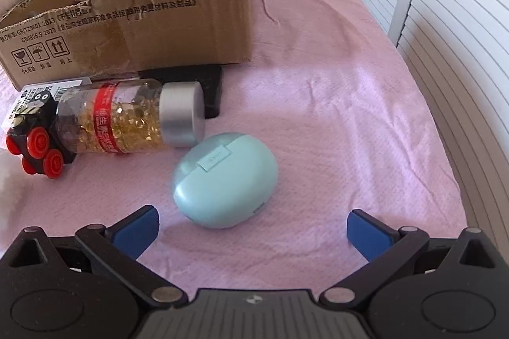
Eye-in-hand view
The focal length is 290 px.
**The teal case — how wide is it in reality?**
5.4 centimetres.

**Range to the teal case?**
14.2 centimetres.

